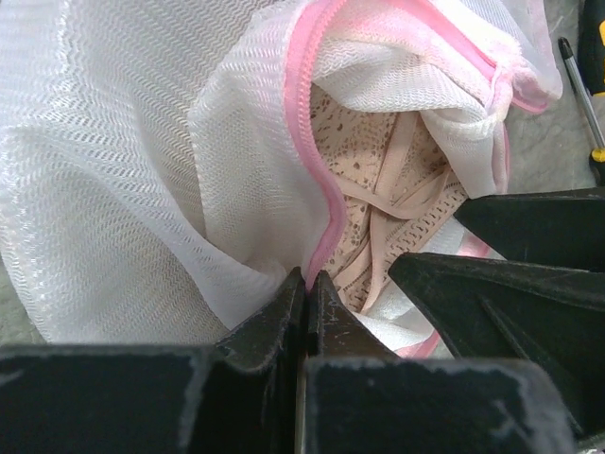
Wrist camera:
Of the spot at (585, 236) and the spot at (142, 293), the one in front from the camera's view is the spot at (142, 293).
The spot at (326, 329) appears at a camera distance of 89 mm.
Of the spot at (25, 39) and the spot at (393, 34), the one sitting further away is the spot at (393, 34).
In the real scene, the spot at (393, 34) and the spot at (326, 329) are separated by 89 mm, point to point.
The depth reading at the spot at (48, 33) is 96 mm.
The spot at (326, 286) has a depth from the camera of 121 mm.
